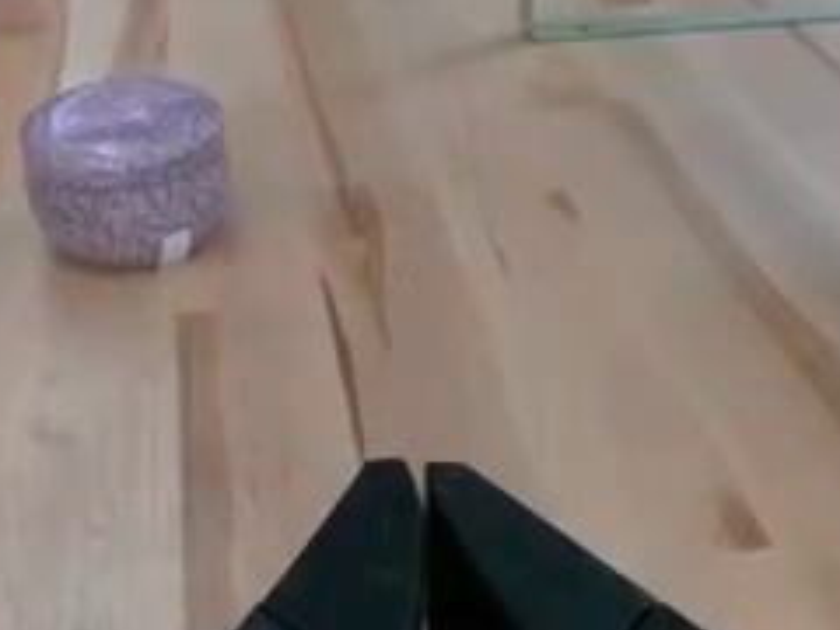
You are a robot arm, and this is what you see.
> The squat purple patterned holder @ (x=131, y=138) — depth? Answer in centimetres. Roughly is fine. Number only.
33
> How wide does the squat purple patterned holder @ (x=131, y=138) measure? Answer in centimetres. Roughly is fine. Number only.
6
